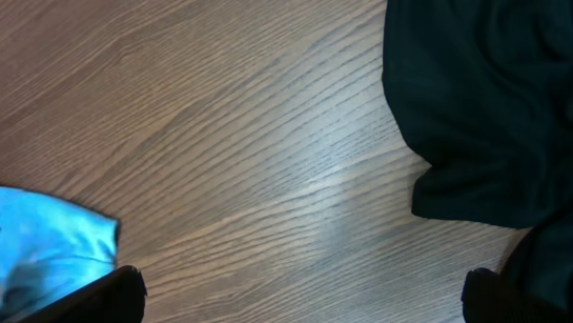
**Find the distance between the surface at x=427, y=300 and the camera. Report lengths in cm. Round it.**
30 centimeters

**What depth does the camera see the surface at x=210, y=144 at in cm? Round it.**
35 centimeters

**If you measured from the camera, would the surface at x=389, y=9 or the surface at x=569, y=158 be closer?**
the surface at x=569, y=158

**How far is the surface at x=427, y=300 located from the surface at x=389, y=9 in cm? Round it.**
26 centimeters

